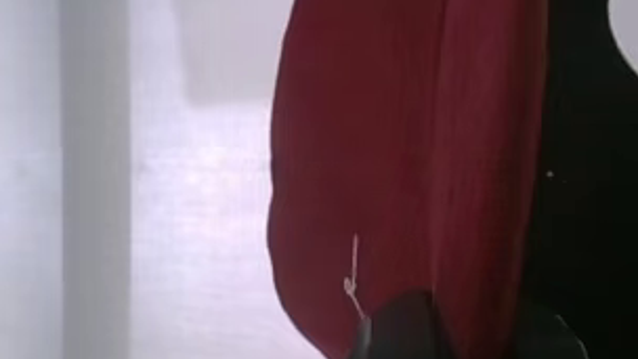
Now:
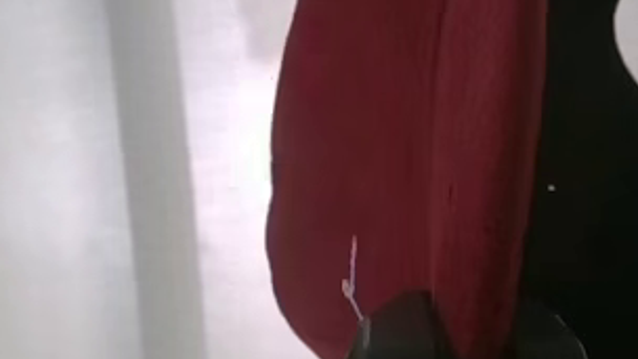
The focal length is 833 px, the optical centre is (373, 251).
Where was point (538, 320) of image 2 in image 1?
on the gripper
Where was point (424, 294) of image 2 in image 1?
on the gripper
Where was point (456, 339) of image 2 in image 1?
on the gripper
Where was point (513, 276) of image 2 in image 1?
on the gripper
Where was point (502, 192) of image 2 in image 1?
on the gripper
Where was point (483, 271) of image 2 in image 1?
on the gripper
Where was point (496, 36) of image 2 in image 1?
on the gripper
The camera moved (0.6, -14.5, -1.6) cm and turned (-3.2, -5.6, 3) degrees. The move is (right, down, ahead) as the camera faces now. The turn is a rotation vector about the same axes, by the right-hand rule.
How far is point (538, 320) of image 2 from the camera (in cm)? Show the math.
Match in image 1: it moves with the camera, so can't triangulate
Estimated depth: about 7.9 cm
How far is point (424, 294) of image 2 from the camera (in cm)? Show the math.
Match in image 1: it moves with the camera, so can't triangulate
Estimated depth: about 8.3 cm
